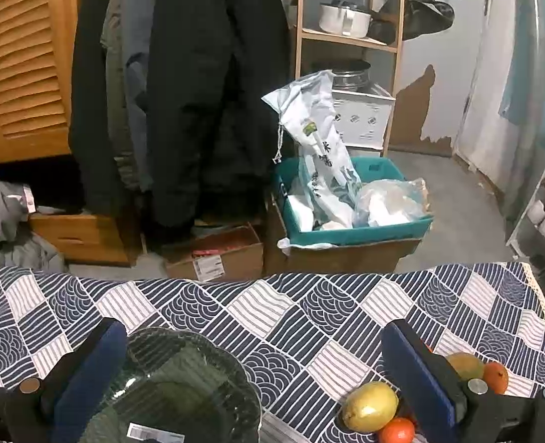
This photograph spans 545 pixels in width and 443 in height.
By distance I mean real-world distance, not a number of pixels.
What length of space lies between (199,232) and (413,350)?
0.868 meters

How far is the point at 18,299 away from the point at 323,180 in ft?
2.172

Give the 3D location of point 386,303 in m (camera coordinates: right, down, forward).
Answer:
(0.184, 0.129, 0.457)

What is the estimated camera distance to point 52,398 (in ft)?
0.183

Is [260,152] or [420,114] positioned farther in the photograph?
[420,114]

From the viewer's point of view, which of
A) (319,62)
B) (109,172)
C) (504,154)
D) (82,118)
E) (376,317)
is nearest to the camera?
(376,317)

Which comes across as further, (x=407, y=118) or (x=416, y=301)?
(x=407, y=118)

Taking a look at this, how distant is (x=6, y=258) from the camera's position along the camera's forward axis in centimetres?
62.4

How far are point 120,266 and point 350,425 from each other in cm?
88.0

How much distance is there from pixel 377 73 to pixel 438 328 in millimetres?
908

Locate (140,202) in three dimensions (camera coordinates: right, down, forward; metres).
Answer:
(-0.319, -0.047, 0.696)

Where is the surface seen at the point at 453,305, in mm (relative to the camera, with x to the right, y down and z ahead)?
(325, 146, 467)

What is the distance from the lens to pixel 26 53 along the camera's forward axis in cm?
46.2

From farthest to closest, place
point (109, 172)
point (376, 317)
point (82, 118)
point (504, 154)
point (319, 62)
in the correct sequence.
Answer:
point (504, 154) → point (319, 62) → point (109, 172) → point (82, 118) → point (376, 317)

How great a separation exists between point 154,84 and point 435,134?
181.5cm

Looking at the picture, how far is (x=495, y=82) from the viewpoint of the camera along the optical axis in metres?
1.348

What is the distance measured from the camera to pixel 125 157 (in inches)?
23.30

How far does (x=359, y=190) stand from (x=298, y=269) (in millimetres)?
231

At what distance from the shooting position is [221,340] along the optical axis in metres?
0.402

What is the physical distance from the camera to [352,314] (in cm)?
44.2

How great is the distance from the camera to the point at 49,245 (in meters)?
0.808

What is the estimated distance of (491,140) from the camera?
1.499 metres

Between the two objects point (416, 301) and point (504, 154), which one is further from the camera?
point (504, 154)
